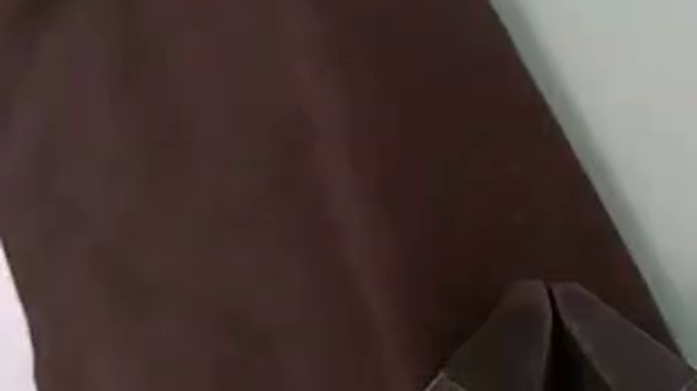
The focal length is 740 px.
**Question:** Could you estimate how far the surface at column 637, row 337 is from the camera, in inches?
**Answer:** It's 3.2 in away.

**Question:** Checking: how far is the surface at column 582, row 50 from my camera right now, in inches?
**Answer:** 5.9 in.

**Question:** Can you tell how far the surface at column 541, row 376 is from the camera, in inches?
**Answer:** About 2.9 in from the camera.

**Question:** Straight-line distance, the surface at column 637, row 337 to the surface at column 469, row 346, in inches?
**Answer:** Straight line: 0.8 in.

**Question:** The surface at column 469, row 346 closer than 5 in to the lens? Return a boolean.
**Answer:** true

